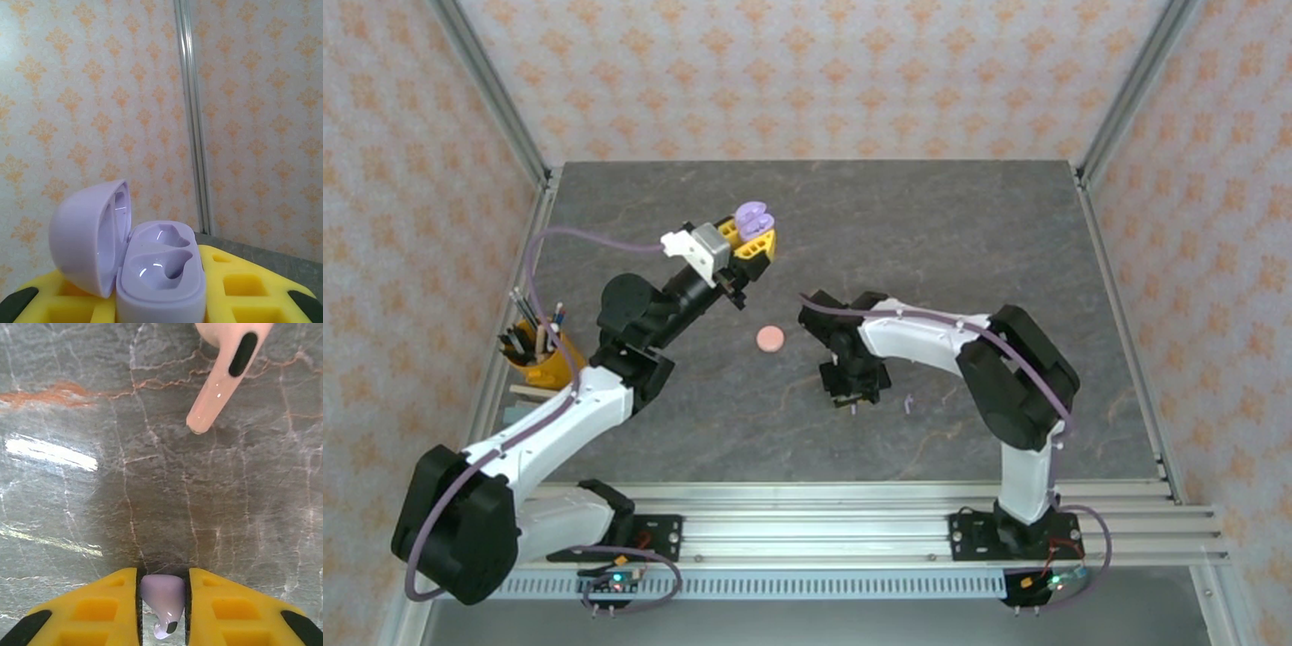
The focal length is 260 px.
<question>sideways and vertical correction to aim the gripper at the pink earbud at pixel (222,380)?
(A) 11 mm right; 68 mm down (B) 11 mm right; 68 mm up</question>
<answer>B</answer>
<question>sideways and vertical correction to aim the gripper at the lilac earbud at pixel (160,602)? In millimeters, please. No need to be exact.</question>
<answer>2 mm left; 2 mm down</answer>
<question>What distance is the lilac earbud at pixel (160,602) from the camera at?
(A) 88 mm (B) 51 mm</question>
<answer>A</answer>
